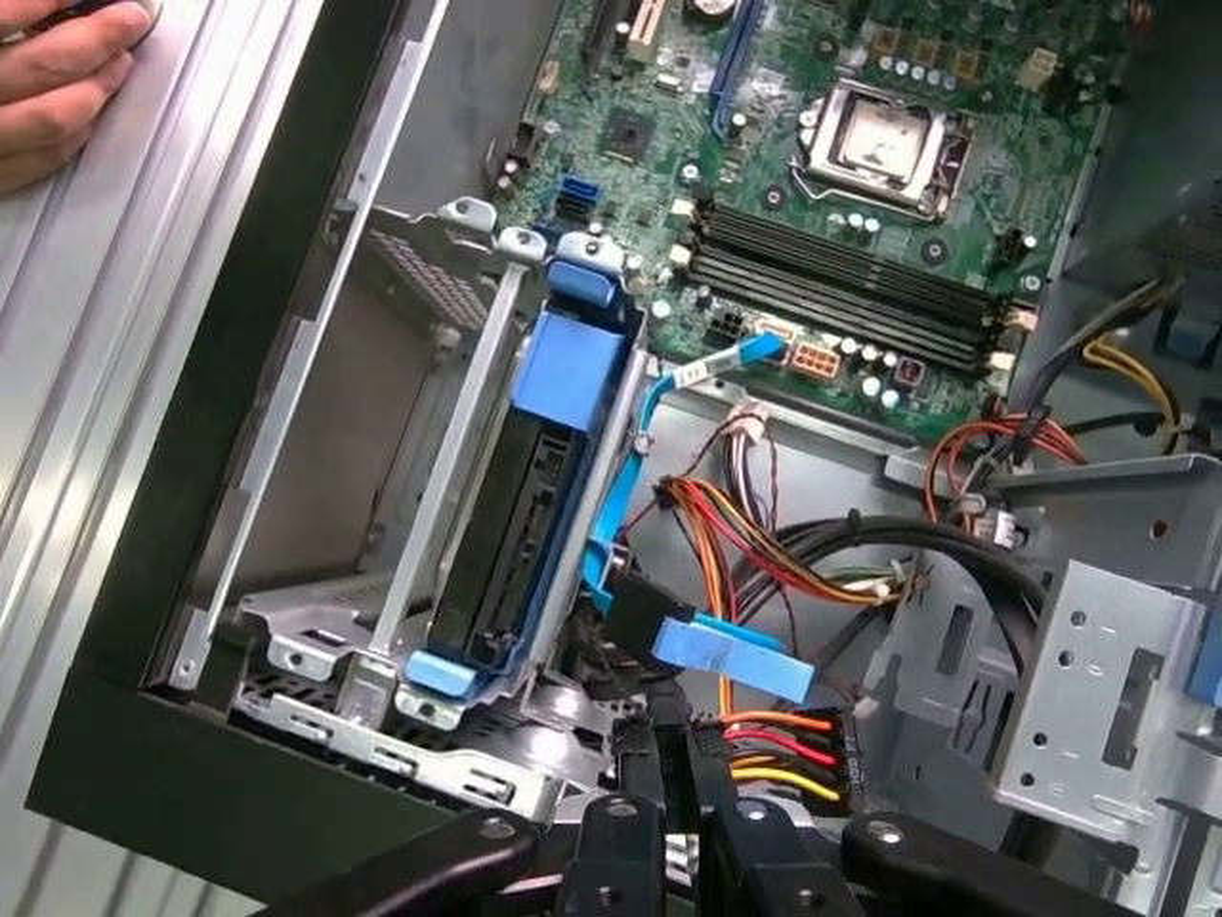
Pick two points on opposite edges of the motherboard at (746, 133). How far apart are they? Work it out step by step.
True span ≈ 24.9 cm
Edges: (540, 67), (1062, 236)
Span in the image = √((1062 - 540)² + (236 - 67)²) = 549 px
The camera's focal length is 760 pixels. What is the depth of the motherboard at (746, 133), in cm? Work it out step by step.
Distance = focal length × true span / span in the image = 760 × 24.9 / 549 = 34.5 cm
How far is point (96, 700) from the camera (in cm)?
17.9
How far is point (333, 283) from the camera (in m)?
0.19
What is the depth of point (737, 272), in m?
0.33
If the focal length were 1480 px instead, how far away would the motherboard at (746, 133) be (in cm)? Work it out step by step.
Distance = focal length × true span / span in the image = 1480 × 24.9 / 549 = 67.1 cm
